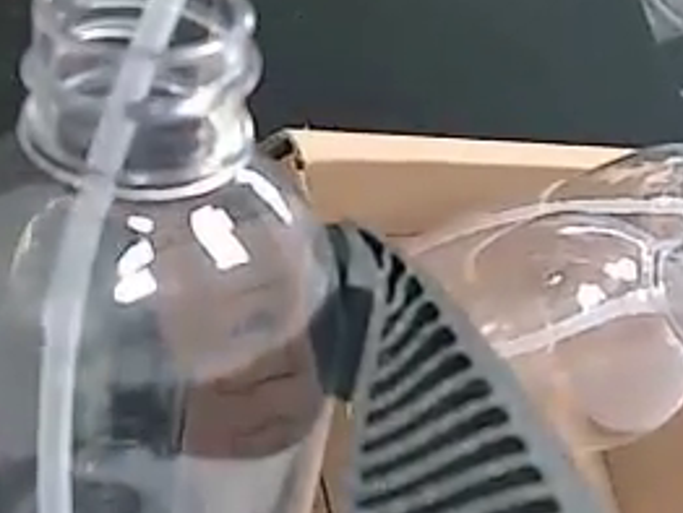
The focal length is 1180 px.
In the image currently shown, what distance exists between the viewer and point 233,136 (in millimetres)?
120

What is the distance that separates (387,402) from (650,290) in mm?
103

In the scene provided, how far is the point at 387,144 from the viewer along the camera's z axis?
24.6cm

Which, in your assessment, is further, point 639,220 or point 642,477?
point 642,477

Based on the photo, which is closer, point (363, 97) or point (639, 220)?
point (639, 220)

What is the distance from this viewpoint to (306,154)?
0.23m

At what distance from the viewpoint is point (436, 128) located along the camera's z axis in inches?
13.84

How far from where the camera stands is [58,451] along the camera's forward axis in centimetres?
12.0

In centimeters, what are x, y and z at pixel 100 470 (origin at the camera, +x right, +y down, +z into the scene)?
(-2.5, 2.2, 12.2)

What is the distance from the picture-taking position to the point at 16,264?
0.381 feet

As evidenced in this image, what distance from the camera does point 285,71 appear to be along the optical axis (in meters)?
0.31

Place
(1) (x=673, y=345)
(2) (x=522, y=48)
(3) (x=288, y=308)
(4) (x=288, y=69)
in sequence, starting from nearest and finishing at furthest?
1. (3) (x=288, y=308)
2. (1) (x=673, y=345)
3. (4) (x=288, y=69)
4. (2) (x=522, y=48)

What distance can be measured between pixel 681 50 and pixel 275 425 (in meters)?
0.59

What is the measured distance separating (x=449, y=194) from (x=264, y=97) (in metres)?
0.06

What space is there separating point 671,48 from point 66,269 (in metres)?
0.60

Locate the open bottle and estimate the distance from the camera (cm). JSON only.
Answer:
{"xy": [178, 386], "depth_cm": 12.1}

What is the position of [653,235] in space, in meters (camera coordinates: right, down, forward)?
(0.051, -0.004, 0.207)

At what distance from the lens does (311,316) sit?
12.7cm
